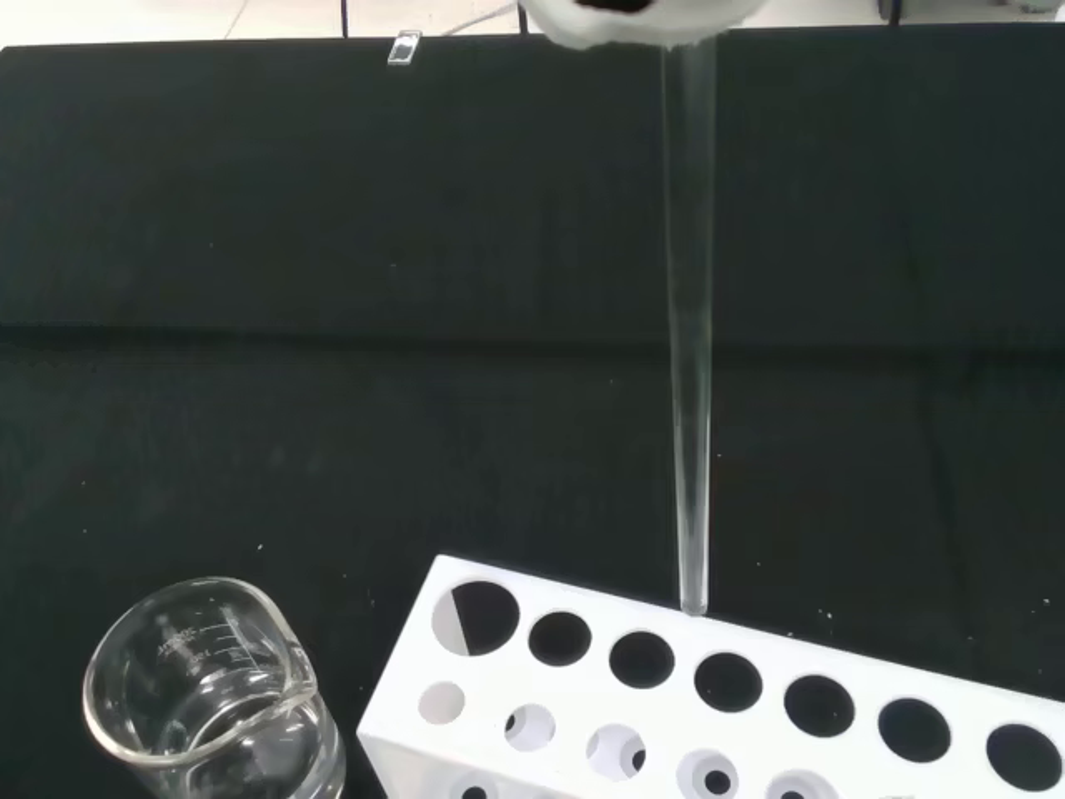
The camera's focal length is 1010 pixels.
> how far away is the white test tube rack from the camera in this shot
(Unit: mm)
340 mm
